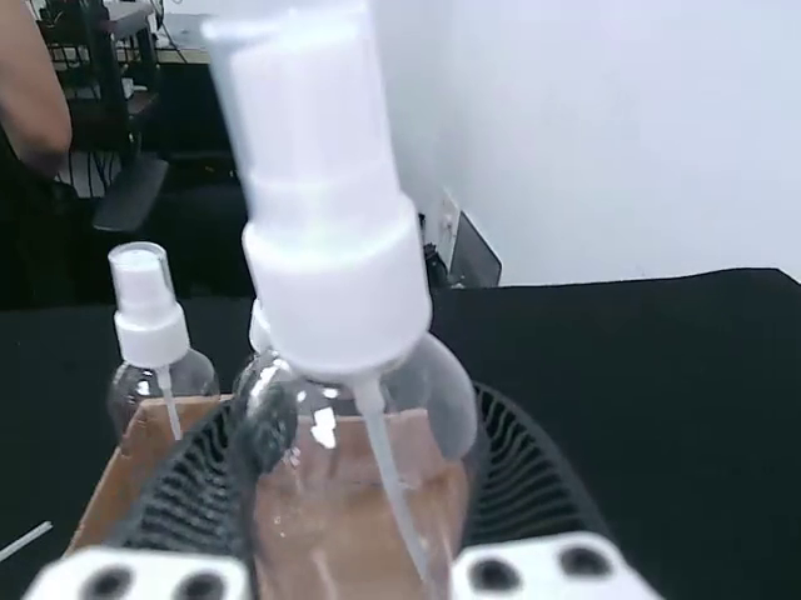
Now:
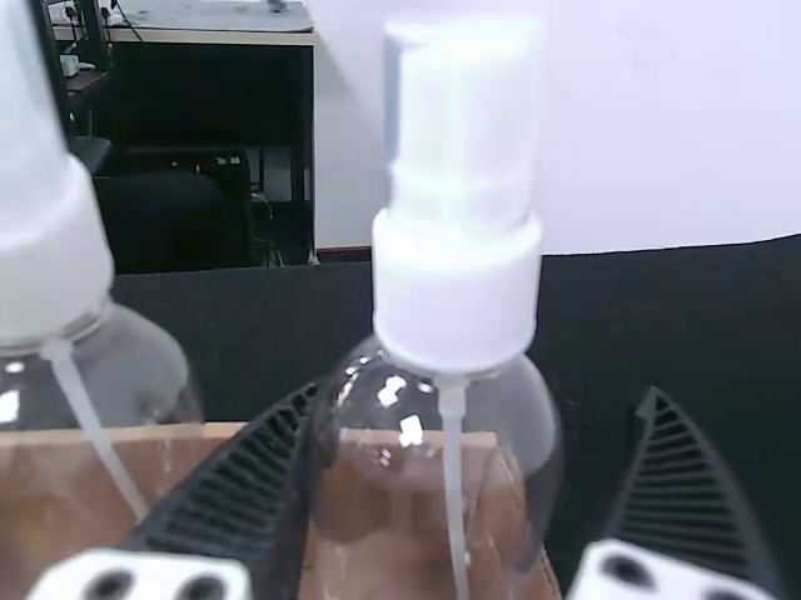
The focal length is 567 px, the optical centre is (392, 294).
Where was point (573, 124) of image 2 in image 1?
[564, 155]
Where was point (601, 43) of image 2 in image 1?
[587, 89]
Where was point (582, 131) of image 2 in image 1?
[571, 161]
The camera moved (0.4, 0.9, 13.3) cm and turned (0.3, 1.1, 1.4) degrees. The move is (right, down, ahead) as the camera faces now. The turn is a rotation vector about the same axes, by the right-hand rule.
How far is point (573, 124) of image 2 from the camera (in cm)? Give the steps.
Match in image 1: (564, 155)
Lens distortion: small
Without the rotation = (564, 155) rotated by (-0.3, -1.1, -1.4) degrees = (549, 155)
Parallax in y = 155 - 124 = 31 px
Pixels from centre = 155 - 294 = -139 px
Depth = (focal length * move down - pixels from centre * move ahead) / parallax = (567 * 0.9 - (-139) * 13.3) / 31 = (510.3 - (-1848.7)) / 31 = 2359 / 31 = 76.1 cm
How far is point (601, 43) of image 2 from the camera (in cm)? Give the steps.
Match in image 1: (587, 89)
Lens distortion: small
Without the rotation = (587, 89) rotated by (-0.3, -1.1, -1.4) degrees = (570, 89)
Parallax in y = 89 - 43 = 46 px
Pixels from centre = 89 - 294 = -205 px
Depth = (focal length * move down - pixels from centre * move ahead) / parallax = (567 * 0.9 - (-205) * 13.3) / 46 = (510.3 - (-2726.5)) / 46 = 3236.8 / 46 = 70.4 cm
